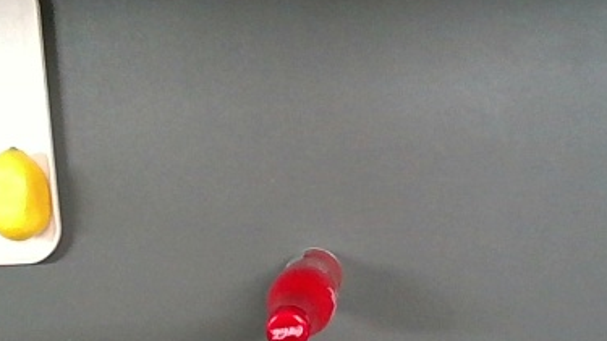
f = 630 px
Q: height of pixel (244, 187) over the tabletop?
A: About 0.0 cm.
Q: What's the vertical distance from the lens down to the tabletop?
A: About 57.4 cm.
